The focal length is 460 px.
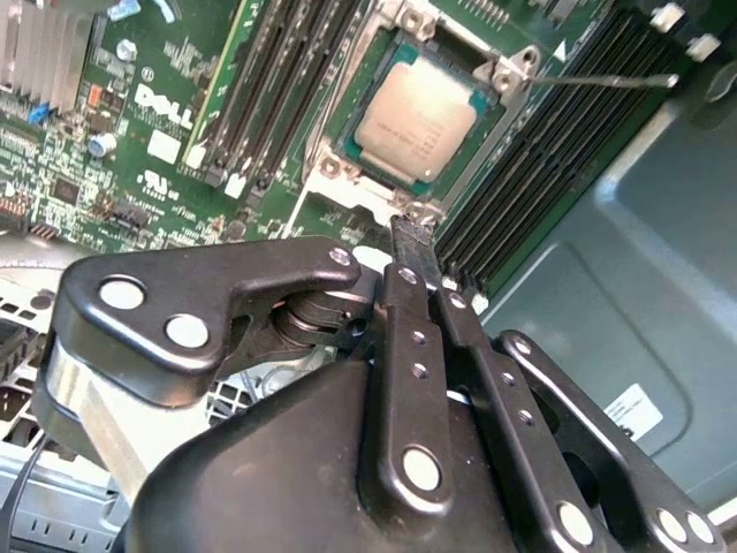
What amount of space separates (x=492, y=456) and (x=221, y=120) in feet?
0.58

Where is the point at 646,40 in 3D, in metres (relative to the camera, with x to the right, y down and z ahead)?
(0.115, -0.096, 0.186)

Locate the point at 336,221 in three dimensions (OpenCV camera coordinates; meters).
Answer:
(-0.016, -0.026, 0.232)

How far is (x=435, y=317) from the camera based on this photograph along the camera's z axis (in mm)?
120

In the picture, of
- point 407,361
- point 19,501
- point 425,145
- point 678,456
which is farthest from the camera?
point 19,501

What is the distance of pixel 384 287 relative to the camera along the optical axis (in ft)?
0.37

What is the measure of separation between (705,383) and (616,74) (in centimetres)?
13.2

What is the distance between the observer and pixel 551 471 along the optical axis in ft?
0.24

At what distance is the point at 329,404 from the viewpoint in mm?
74

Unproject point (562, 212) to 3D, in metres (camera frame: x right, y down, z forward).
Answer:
(0.098, -0.031, 0.227)

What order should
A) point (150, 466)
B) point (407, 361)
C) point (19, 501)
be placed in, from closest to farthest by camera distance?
1. point (150, 466)
2. point (407, 361)
3. point (19, 501)

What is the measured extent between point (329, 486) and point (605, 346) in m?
0.15

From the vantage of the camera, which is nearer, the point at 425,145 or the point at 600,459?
the point at 600,459

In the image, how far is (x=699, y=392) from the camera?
135 mm

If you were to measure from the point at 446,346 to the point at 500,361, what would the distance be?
1.4cm

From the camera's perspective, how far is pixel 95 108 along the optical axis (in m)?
0.20

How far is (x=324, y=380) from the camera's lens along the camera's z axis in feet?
0.26

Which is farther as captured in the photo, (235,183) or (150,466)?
(235,183)

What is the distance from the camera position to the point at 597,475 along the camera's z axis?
96mm

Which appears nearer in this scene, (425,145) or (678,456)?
(678,456)

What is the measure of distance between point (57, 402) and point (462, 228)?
0.19 meters

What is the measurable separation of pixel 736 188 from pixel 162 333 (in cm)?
18.9

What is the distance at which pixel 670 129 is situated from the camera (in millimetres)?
199
